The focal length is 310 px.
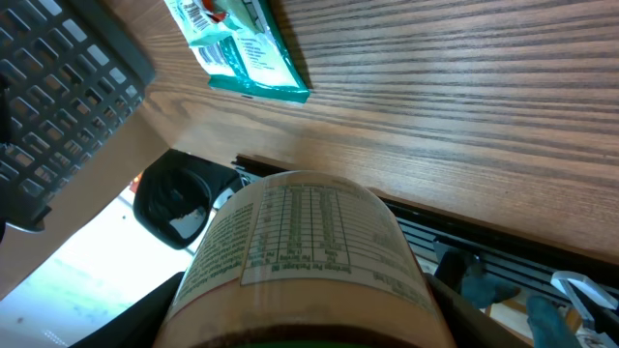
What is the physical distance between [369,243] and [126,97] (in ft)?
1.643

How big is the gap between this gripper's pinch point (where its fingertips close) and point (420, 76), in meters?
0.169

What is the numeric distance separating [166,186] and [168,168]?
0.084 metres

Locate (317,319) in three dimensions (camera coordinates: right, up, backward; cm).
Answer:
(0.2, -2.5, -5.4)

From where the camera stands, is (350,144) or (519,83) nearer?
(519,83)

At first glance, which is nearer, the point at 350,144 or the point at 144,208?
the point at 350,144

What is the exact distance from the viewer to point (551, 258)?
10.16 inches

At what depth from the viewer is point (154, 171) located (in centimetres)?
142.2

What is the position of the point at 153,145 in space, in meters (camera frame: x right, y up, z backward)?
(-0.418, 0.077, -0.853)

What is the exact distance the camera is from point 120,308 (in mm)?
2478

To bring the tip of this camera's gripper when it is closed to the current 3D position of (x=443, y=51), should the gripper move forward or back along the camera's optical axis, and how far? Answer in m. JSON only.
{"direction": "forward", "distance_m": 0.090}

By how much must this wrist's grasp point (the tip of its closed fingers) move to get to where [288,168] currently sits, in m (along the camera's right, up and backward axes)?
(-0.026, 0.042, -0.380)

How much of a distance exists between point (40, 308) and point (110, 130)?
8.228ft

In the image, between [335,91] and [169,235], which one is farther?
[169,235]

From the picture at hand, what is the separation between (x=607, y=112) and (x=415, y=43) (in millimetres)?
104

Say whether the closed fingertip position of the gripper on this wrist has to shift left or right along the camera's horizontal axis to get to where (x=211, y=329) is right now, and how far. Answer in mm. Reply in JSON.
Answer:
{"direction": "left", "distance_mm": 17}

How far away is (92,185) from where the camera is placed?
2.450 ft

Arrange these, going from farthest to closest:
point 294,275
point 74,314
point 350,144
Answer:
1. point 74,314
2. point 350,144
3. point 294,275

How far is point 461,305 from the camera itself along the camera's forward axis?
0.235 feet

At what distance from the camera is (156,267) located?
260.2cm

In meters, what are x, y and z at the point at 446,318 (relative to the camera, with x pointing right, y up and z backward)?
(0.033, -0.034, -0.073)

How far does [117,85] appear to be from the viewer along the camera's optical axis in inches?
17.69

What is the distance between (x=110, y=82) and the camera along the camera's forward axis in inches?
17.41

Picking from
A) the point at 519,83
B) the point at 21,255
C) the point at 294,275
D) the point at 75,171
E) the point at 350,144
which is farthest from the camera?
the point at 21,255

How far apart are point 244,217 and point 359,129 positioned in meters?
0.227

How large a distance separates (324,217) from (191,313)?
0.117ft

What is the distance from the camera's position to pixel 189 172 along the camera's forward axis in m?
1.510
